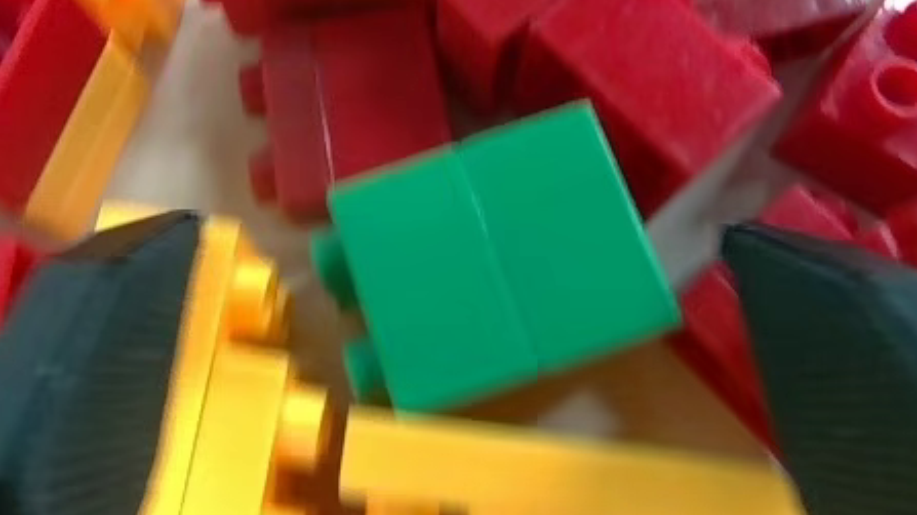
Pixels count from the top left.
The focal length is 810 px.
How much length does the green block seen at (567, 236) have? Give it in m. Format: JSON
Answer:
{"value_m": 0.029}
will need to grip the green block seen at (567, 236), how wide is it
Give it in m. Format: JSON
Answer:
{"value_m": 0.018}
